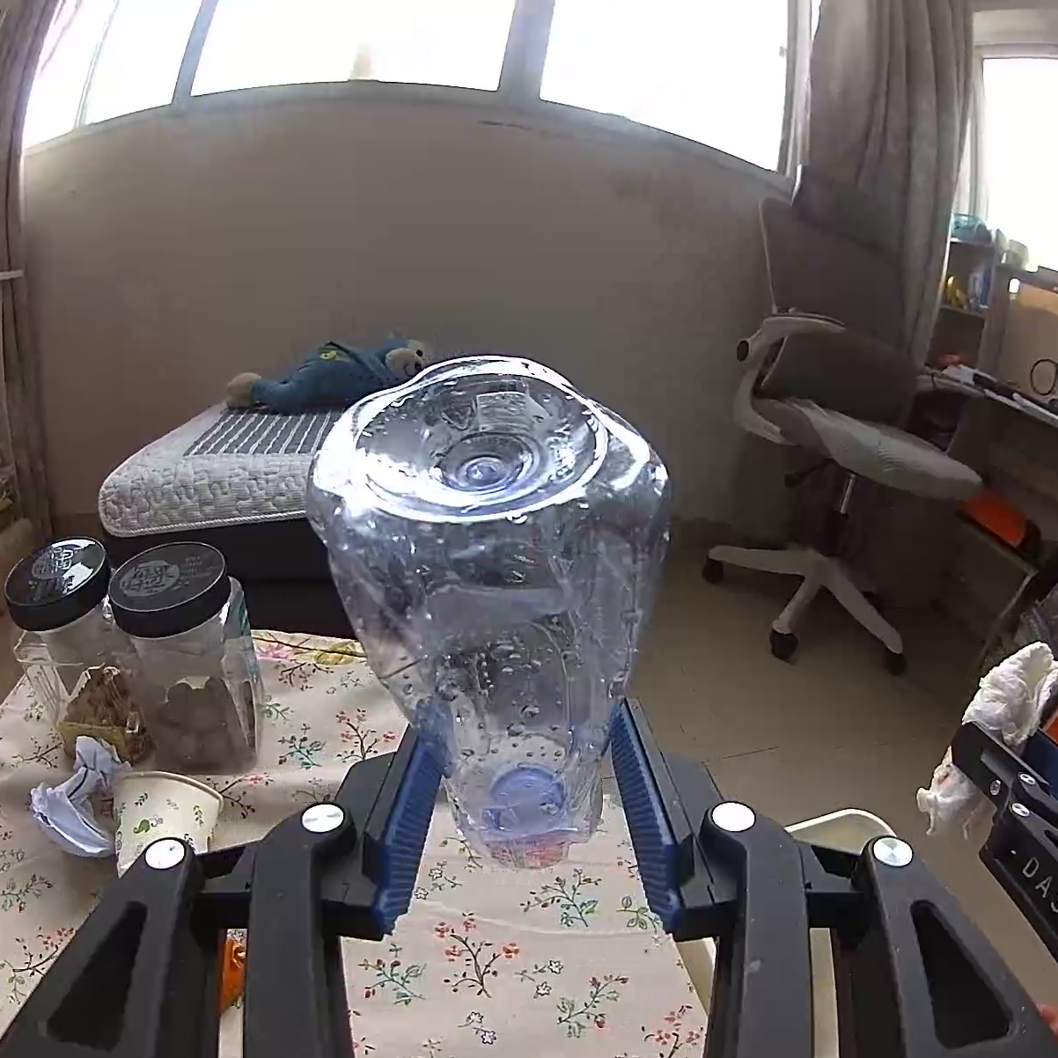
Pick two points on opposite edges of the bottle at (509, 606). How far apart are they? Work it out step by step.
Physical size ≈ 5.2 cm
Edges: (375, 671), (667, 532)
Size in the image = √((667 − 375)² + (671 − 532)²) = 323 px
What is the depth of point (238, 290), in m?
0.922
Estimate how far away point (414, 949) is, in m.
0.274
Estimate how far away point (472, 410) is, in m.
0.087
